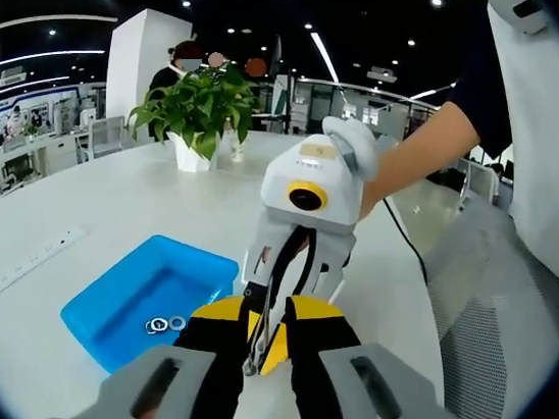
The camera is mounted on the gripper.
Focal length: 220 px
In the real scene, the tweezers at 258,342 and pixel 231,86 are separated by 0.605 metres, point to point.
Of the tweezers at 258,342 and pixel 443,138, the one in front from the camera's view is the tweezers at 258,342.
Looking at pixel 231,86 and pixel 373,79, the camera sits closer to pixel 231,86.
Along the camera's viewing axis, pixel 296,110 is 5.404 metres out.
Between pixel 212,206 and pixel 443,138, the distance is 0.426 metres.
Between pixel 357,102 and pixel 212,206, the object deeper in the scene is pixel 357,102.
The estimated depth of pixel 123,254 from the camera is 0.260 metres.
